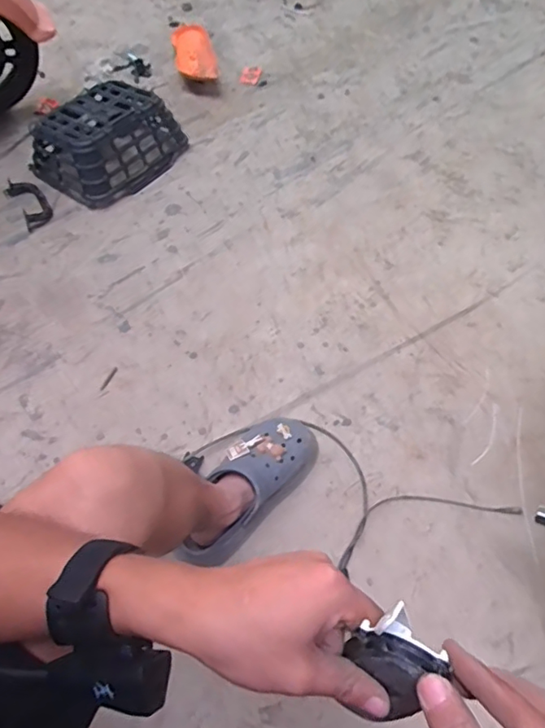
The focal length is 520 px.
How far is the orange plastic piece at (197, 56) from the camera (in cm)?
145.8
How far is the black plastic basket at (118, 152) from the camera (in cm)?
117.9
